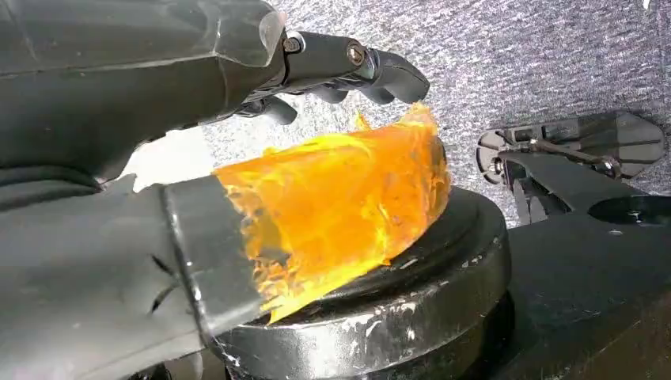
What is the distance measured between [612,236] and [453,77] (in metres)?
0.434

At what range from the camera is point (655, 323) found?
11.4 centimetres

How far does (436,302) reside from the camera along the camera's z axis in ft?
0.267

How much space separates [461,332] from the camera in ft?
0.282

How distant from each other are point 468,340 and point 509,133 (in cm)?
48.1

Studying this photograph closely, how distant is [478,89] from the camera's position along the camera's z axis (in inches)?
20.54

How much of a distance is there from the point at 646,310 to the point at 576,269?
0.084 feet

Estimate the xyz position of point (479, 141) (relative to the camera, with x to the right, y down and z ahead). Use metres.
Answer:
(0.220, -0.080, 0.538)

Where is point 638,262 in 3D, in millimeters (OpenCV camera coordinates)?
(118, 28, 133)

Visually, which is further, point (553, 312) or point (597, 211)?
point (597, 211)

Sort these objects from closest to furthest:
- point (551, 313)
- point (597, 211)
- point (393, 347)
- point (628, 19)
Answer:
point (393, 347) → point (551, 313) → point (597, 211) → point (628, 19)

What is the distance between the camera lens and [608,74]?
1.386ft

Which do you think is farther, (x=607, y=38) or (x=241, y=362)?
(x=607, y=38)

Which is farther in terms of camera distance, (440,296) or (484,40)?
(484,40)

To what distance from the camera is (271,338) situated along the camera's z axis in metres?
0.082

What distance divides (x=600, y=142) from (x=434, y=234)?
47.1 cm

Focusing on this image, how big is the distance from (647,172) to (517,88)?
0.193m

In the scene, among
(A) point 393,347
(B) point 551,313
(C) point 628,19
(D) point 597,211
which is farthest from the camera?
(C) point 628,19

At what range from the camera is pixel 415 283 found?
83 mm

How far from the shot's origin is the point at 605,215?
0.630 ft

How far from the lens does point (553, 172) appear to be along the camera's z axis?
0.292 m

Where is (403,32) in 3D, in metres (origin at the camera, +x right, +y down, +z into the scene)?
(0.104, -0.269, 0.567)
